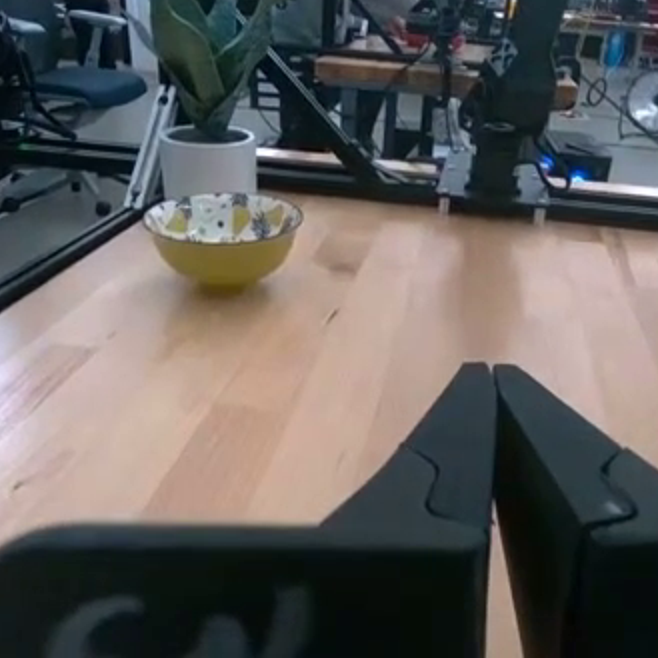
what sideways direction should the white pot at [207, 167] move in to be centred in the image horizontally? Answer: right
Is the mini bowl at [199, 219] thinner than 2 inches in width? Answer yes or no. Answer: no
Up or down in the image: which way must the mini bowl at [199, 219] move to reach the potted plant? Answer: up
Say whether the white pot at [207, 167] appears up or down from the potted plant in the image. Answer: down
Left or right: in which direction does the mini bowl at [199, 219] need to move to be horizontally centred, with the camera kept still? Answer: right
